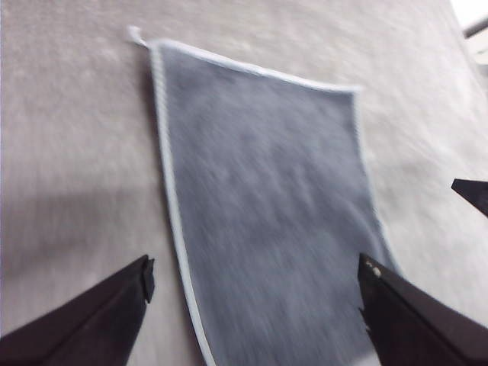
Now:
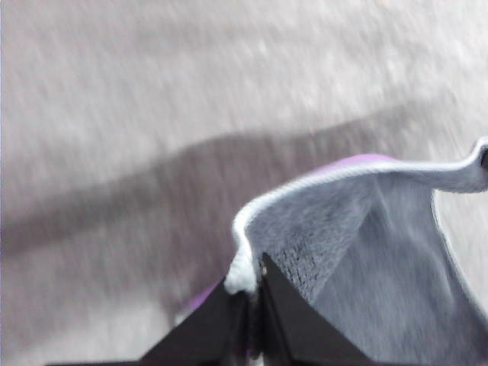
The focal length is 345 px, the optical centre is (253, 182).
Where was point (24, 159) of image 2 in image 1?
[80, 66]
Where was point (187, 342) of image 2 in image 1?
on the gripper
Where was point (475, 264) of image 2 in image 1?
[406, 256]
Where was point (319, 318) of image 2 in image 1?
on the gripper
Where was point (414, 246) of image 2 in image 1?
[353, 220]
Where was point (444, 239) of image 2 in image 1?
[378, 225]
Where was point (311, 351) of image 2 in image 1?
on the gripper
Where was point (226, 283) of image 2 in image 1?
on the gripper
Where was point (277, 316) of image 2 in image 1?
on the gripper
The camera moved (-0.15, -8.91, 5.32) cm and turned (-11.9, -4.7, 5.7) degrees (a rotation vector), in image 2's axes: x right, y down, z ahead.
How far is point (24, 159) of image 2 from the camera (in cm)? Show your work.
Match in image 1: (80, 66)
Lens distortion: small
With the camera's turn undone = (80, 66) rotated by (11.9, 4.7, -5.7) degrees = (86, 4)
Disparity in y = 4 − 159 = -155 px
Pixels from centre = 4 − 182 = -178 px
Depth = (focal length × move down − pixels from centre × move ahead) ÷ disparity = (345 × (-8.91) − (-178) × 5.32) ÷ (-155) = (-3073.95 − (-946.96)) ÷ (-155) = -2126.99 ÷ (-155) = 13.7 cm
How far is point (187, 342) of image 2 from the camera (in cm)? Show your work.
Match in image 1: it moves with the camera, so can't triangulate
Depth ≈ 7.2 cm
